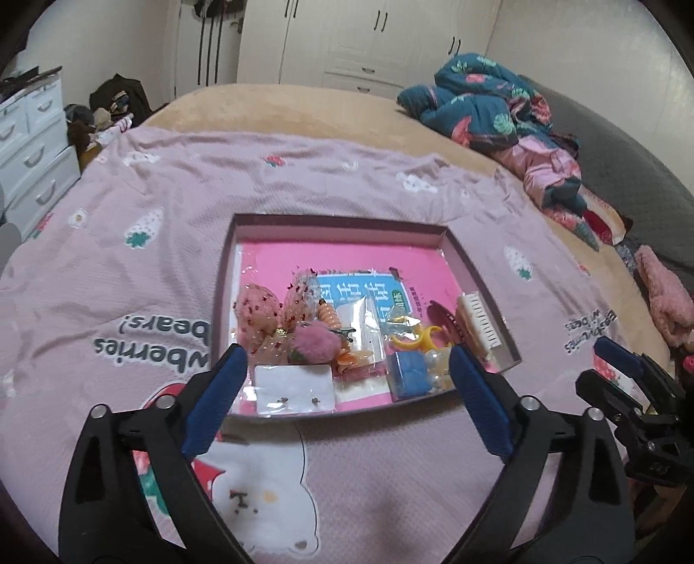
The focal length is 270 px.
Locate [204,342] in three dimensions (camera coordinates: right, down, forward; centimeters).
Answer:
(-13.0, 6.0, 21.4)

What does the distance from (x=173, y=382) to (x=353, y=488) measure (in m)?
0.174

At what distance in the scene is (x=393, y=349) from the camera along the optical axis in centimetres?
25.4

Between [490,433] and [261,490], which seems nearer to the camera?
[490,433]

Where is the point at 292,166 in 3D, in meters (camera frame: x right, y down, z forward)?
(-0.097, -0.200, 0.449)

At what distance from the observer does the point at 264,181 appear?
0.389 meters

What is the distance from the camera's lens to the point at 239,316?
201 mm

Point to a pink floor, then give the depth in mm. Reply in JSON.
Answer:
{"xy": [441, 278], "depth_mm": 350}

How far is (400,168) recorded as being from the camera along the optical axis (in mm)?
530

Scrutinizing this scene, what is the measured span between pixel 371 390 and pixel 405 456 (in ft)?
0.229

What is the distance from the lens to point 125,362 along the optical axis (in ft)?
0.575

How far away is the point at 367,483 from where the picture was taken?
0.165 meters

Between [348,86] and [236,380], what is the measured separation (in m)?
2.664

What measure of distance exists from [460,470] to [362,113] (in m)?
1.146

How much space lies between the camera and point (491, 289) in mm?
348

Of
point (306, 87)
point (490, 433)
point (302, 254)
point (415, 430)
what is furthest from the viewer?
point (306, 87)

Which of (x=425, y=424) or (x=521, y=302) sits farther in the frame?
(x=521, y=302)

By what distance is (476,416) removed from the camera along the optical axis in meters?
0.081
